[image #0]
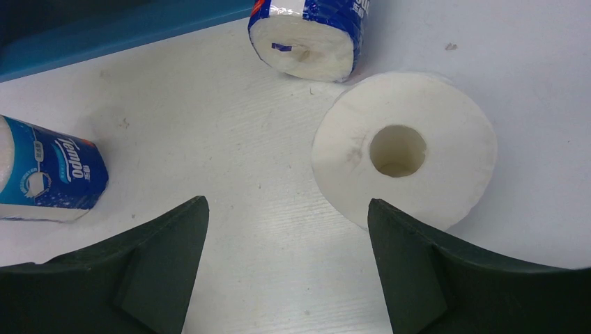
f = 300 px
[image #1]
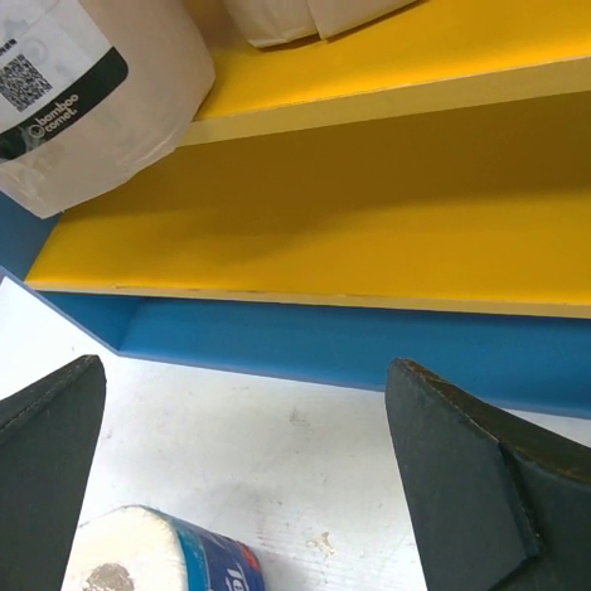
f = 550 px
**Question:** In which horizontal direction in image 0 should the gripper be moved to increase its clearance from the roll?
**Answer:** left

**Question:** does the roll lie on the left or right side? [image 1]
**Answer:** left

